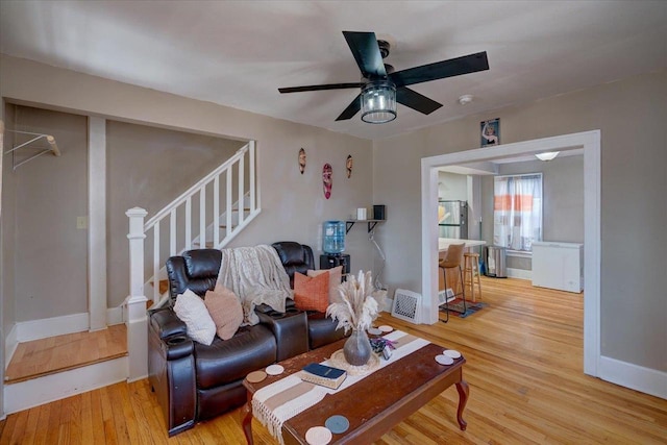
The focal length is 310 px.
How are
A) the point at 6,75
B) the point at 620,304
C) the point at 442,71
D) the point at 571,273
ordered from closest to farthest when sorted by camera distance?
the point at 442,71, the point at 6,75, the point at 620,304, the point at 571,273

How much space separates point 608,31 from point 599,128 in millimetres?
1045

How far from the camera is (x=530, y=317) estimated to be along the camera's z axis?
13.6 ft

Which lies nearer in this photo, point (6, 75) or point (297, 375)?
point (297, 375)

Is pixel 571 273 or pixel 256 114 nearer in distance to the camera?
pixel 256 114

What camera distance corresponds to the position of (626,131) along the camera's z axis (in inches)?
101

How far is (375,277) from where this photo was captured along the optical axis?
4676mm

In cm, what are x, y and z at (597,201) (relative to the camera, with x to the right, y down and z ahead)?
(227, -18, 269)

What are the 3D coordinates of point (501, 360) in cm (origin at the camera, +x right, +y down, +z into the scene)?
(160, 131, 298)

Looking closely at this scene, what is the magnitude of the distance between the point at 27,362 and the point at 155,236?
4.29 ft

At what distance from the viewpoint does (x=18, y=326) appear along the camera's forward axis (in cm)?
287

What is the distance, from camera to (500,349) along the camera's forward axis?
3.20m

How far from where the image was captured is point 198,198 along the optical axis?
13.4 feet

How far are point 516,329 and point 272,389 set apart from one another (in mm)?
3281

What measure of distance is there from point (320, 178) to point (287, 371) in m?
2.68

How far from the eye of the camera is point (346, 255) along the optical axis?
3.98m

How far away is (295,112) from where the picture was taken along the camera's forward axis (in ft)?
11.2

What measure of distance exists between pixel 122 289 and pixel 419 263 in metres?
3.50

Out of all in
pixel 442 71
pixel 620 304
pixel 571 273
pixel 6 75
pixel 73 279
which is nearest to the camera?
pixel 442 71

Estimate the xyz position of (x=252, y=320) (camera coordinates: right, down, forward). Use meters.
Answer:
(-0.66, 0.80, 2.57)

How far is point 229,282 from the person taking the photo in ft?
9.52

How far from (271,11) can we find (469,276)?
16.9 feet

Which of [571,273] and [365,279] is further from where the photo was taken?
[571,273]
